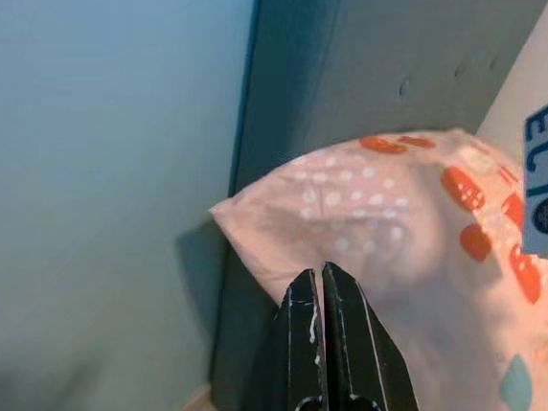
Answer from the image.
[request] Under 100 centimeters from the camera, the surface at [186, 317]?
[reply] Yes.
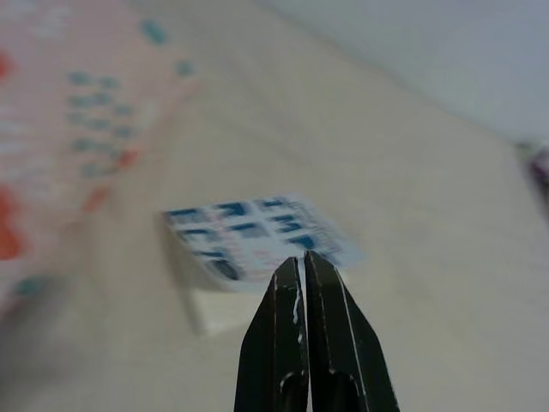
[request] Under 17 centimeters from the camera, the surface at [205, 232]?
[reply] No.
